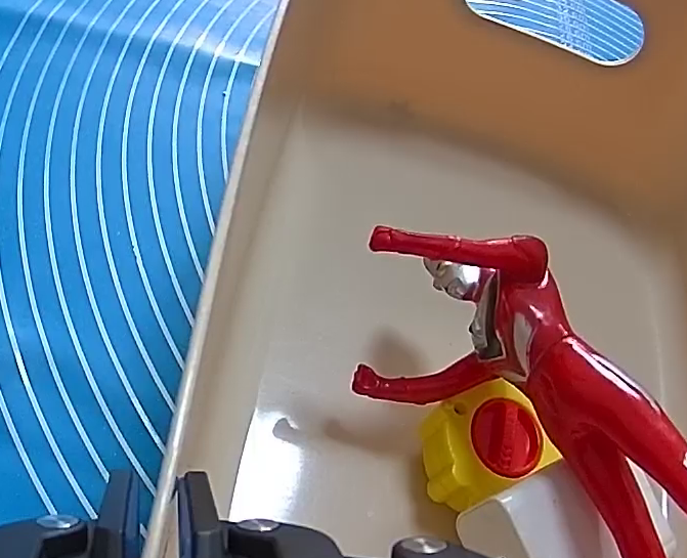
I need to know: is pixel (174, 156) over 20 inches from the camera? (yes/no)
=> no
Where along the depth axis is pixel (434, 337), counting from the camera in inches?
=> around 11.0 inches
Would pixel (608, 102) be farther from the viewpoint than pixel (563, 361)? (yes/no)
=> yes
